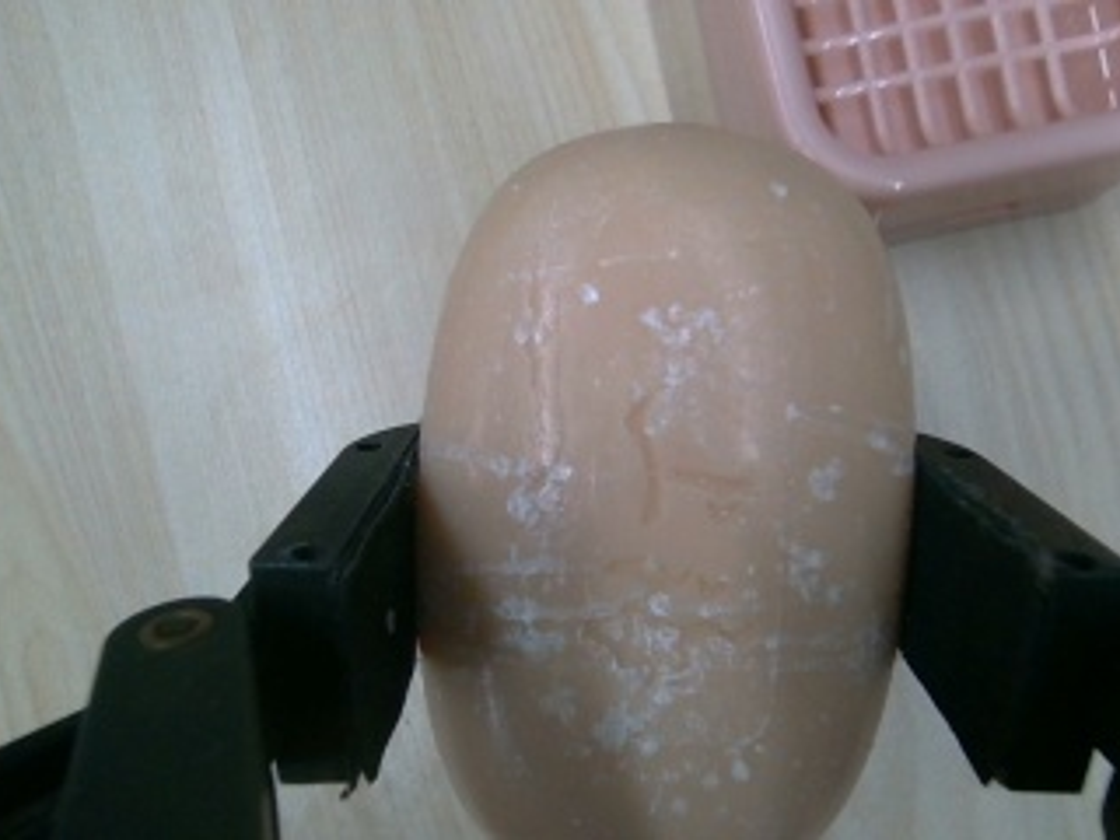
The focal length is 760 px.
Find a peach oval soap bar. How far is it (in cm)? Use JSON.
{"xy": [666, 474], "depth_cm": 6.8}
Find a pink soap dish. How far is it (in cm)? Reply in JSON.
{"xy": [978, 106], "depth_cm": 13.9}
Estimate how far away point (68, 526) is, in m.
0.17
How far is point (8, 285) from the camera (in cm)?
17.0
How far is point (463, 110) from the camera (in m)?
0.17
